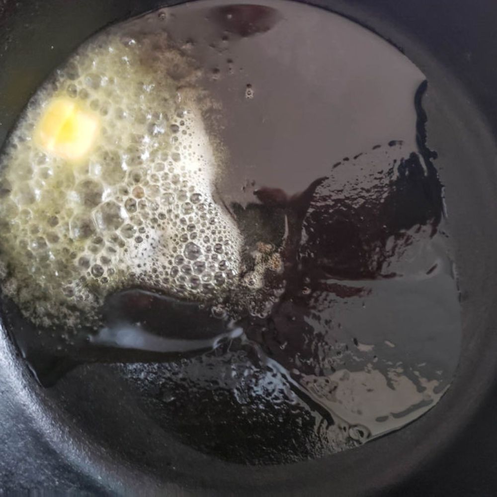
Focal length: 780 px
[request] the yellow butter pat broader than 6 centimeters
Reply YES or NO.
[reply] NO
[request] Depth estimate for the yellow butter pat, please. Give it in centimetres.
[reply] 33 centimeters
